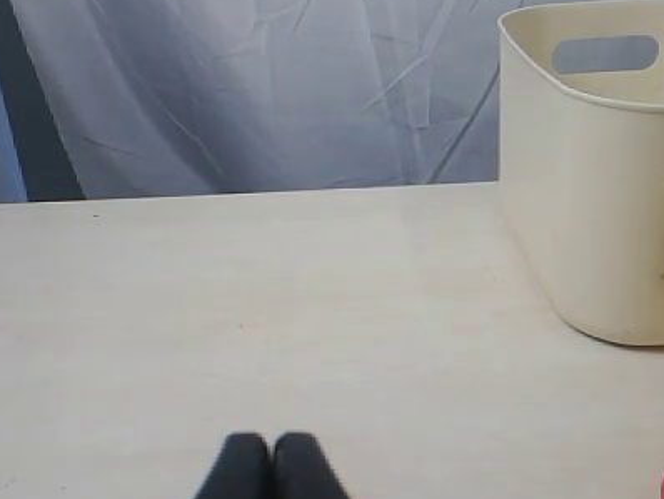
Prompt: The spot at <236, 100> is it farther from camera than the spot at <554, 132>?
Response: Yes.

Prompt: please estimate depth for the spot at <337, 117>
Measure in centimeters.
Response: It's about 83.4 centimeters away.

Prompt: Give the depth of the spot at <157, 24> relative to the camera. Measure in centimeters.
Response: The depth is 83.8 centimeters.

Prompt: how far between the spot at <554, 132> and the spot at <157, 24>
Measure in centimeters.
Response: About 50.5 centimeters, straight-line.

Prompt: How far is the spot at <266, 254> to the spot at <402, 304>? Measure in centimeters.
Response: 11.7 centimeters or so.

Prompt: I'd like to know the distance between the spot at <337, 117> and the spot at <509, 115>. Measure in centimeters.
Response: I'd say 28.9 centimeters.

